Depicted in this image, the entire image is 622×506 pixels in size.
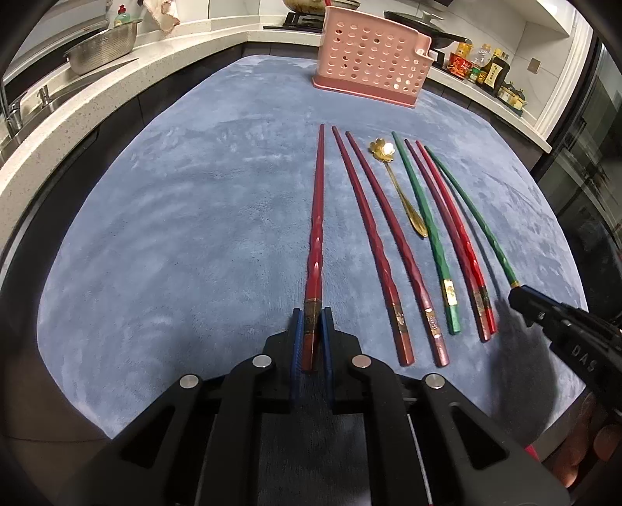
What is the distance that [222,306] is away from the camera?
127mm

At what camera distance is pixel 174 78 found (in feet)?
0.980

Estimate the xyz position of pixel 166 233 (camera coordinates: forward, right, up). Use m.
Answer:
(0.145, -0.101, 0.013)

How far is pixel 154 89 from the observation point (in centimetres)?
26.6

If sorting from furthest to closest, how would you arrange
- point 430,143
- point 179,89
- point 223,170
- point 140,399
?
point 179,89
point 430,143
point 223,170
point 140,399

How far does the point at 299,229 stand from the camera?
16.2 cm

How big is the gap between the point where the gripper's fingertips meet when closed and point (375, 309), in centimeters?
4.0

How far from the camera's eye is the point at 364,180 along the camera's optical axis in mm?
200

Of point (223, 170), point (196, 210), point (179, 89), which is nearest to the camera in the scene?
point (196, 210)

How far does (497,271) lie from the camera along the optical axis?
173mm

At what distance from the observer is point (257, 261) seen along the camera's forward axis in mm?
145

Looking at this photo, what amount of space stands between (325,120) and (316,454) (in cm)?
30.7

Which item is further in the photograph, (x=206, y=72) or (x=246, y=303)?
(x=206, y=72)

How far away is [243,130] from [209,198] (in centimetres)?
10.1

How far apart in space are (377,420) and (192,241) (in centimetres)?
14.6

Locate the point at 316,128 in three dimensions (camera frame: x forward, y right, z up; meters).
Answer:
(0.238, 0.005, 0.136)

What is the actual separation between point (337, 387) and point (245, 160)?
18.8 centimetres

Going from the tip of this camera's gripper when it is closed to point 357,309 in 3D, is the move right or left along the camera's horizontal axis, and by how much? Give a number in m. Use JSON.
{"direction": "right", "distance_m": 0.028}

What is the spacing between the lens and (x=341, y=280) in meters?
0.147

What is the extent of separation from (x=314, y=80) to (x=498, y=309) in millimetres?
396

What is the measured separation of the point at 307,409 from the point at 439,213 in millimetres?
190

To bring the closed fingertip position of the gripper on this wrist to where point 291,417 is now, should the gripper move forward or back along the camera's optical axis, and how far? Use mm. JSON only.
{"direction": "back", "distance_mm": 29}

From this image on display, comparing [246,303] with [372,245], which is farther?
[372,245]

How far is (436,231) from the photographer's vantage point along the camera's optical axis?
0.178 m

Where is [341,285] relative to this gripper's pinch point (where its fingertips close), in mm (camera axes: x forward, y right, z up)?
(15, 19, 15)

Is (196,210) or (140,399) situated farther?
(196,210)

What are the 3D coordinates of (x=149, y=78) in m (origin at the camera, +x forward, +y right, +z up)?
(0.229, -0.251, 0.269)
